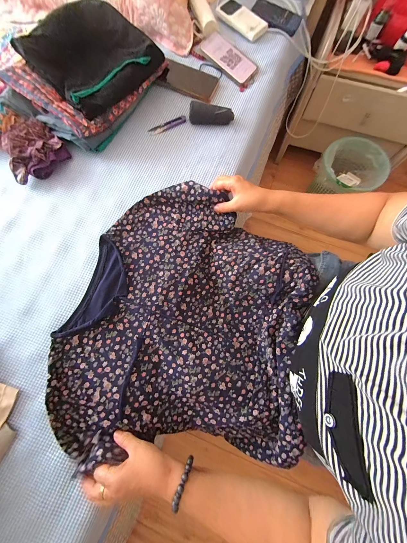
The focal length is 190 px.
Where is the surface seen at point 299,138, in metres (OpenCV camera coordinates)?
(0.445, -0.614, 0.902)

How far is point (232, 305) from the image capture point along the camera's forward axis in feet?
1.427

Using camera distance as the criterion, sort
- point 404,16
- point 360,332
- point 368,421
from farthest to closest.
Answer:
1. point 404,16
2. point 360,332
3. point 368,421

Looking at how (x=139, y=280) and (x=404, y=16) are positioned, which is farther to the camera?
(x=404, y=16)

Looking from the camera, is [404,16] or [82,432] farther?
[404,16]

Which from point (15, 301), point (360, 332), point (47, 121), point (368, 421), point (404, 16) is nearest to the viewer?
point (368, 421)

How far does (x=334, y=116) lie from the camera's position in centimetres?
77.8

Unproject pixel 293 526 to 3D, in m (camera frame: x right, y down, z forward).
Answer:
(0.127, 0.360, 0.275)

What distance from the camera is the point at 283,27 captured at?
22.05 inches

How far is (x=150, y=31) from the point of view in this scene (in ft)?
1.779

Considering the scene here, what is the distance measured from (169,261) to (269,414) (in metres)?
0.348

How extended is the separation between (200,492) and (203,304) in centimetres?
28.5

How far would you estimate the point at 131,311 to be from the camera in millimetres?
396

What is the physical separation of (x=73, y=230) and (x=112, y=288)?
167 millimetres

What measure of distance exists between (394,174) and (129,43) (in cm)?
126.6

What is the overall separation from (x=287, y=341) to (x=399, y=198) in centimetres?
31.7

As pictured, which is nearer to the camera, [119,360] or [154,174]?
[119,360]

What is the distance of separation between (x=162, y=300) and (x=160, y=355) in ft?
0.350

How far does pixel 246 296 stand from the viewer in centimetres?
42.8

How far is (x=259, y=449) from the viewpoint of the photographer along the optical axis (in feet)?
1.262

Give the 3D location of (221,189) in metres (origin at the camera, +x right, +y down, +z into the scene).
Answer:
(0.037, -0.171, 0.404)

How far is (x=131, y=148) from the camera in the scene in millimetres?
487

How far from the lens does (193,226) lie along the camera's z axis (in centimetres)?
43.8
